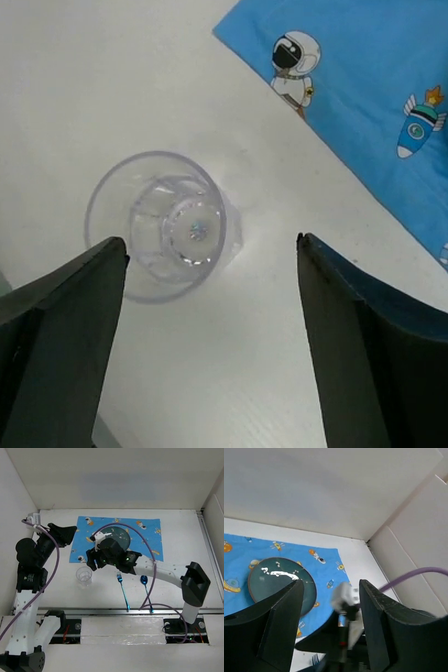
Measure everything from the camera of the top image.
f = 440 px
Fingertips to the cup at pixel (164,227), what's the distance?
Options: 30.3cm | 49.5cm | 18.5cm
18.5cm
